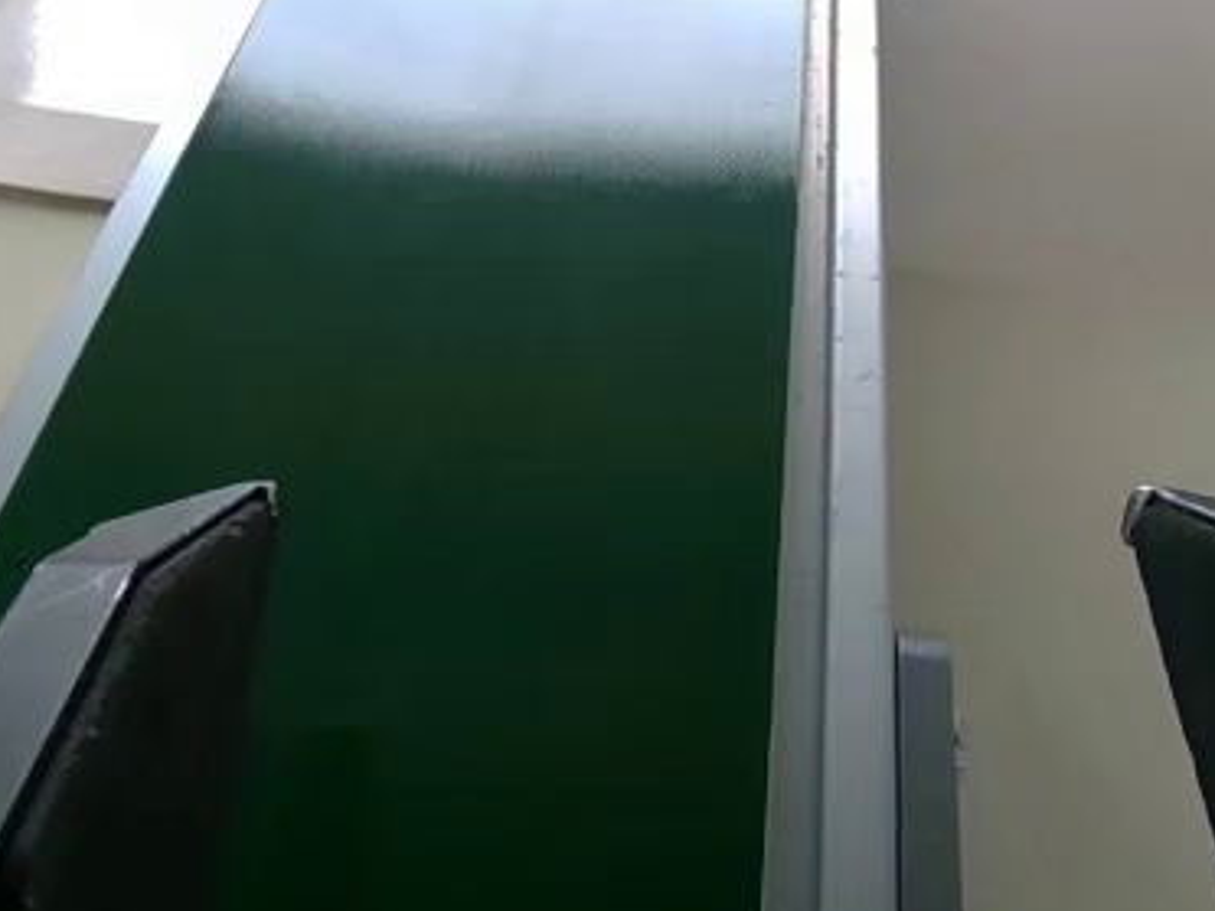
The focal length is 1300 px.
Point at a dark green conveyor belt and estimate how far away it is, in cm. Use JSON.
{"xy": [458, 269], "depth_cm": 15.1}
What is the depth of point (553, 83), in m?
0.168
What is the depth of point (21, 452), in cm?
14.1
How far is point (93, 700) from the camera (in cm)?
6.8
